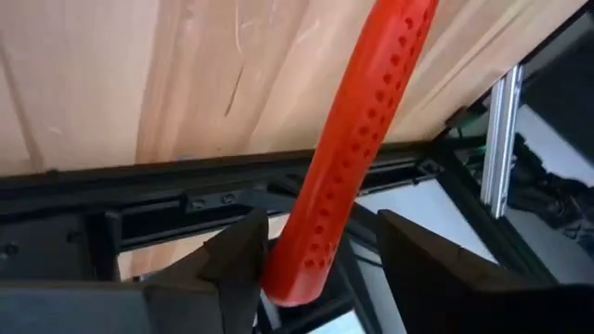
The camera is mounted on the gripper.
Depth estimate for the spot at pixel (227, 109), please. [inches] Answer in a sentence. In this image, the depth of the spot at pixel (227, 109) is roughly 6.6 in.
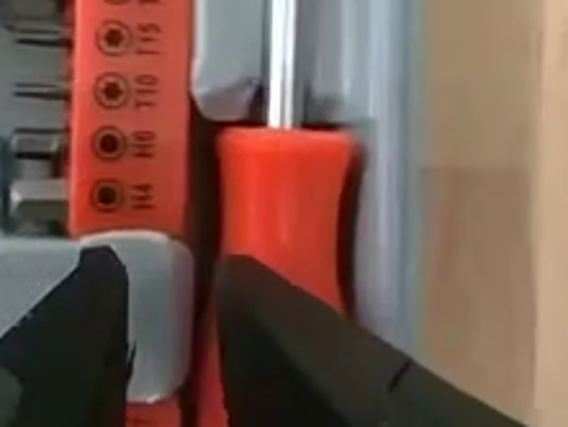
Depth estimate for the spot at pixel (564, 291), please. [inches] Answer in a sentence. In this image, the depth of the spot at pixel (564, 291) is roughly 6.9 in.
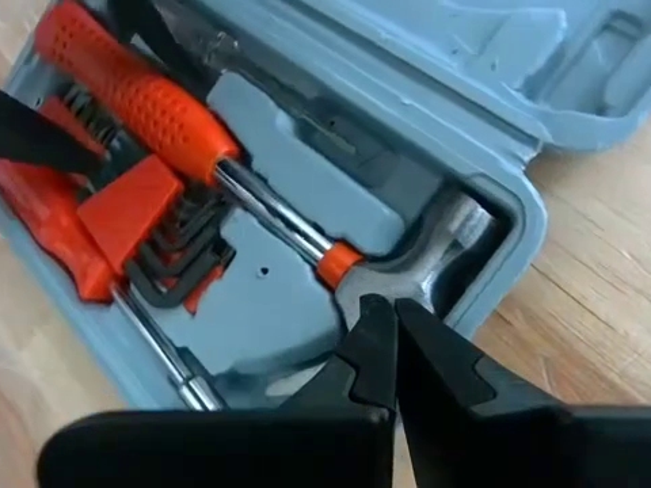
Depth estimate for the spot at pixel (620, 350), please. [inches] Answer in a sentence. In this image, the depth of the spot at pixel (620, 350) is roughly 3.6 in.
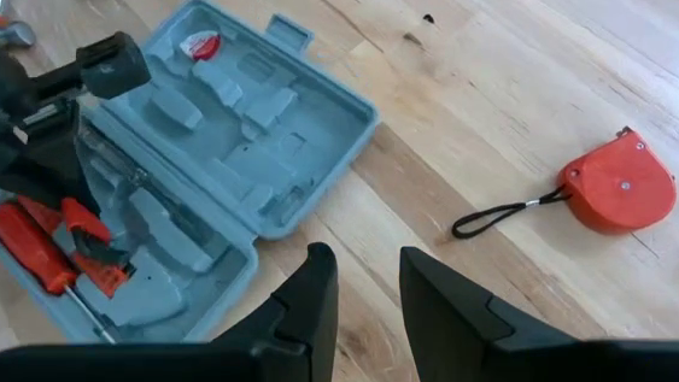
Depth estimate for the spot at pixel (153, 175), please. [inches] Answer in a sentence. In this image, the depth of the spot at pixel (153, 175) is roughly 11.4 in.
